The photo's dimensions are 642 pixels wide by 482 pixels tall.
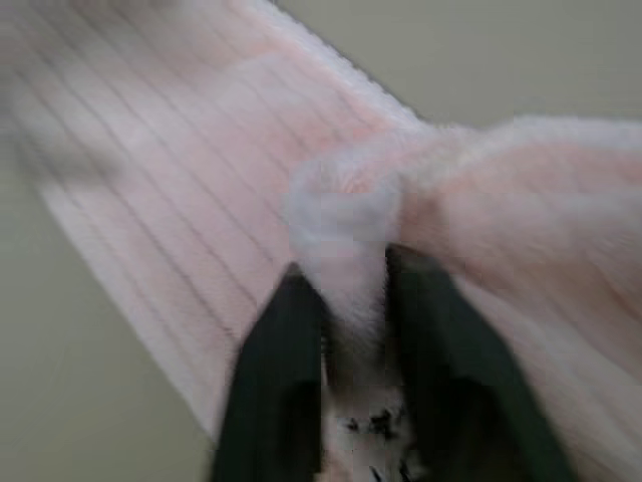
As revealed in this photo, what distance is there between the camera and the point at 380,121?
4.94 inches

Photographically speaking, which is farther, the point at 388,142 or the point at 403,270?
the point at 388,142

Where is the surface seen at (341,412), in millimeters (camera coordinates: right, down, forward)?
(5, 36, 83)

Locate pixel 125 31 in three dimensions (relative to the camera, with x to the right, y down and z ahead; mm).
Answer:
(-85, -94, 176)

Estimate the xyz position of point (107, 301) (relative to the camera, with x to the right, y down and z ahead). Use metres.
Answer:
(-0.065, 0.019, 0.122)

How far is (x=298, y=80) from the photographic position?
0.147 metres

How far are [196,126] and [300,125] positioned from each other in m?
0.039

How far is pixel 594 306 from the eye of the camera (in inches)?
3.32

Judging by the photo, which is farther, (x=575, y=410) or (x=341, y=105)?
(x=341, y=105)

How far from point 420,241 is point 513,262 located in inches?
0.83

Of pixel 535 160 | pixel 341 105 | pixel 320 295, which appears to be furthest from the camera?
pixel 341 105

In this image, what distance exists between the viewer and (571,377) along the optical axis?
7.9 centimetres

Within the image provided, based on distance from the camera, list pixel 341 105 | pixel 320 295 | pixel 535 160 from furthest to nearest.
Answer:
1. pixel 341 105
2. pixel 535 160
3. pixel 320 295

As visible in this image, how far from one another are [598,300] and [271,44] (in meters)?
0.143

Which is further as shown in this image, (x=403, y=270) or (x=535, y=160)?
(x=535, y=160)

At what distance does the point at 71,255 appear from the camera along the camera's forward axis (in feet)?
0.436

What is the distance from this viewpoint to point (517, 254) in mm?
90

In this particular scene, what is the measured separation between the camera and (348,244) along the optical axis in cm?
7.9

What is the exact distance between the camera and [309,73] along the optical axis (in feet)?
0.486

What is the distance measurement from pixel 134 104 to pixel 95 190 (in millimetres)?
40

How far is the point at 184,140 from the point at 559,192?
0.379ft

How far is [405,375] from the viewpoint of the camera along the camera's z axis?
0.236ft

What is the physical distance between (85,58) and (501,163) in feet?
0.566
